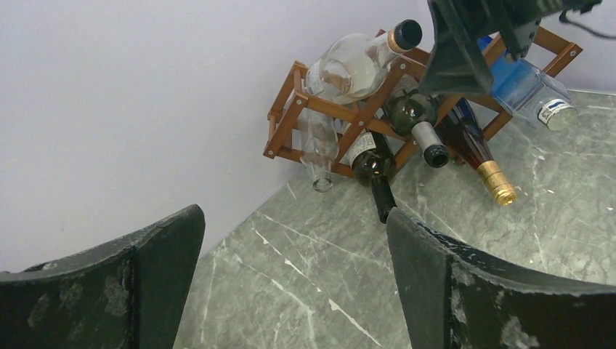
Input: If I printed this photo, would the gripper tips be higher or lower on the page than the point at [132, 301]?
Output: higher
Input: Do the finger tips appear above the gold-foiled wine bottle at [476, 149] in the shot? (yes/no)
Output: no
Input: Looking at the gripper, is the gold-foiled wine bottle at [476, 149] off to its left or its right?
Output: right
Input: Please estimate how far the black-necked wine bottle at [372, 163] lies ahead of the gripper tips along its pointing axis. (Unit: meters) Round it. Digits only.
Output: 0.25
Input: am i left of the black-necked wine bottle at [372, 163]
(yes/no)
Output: yes
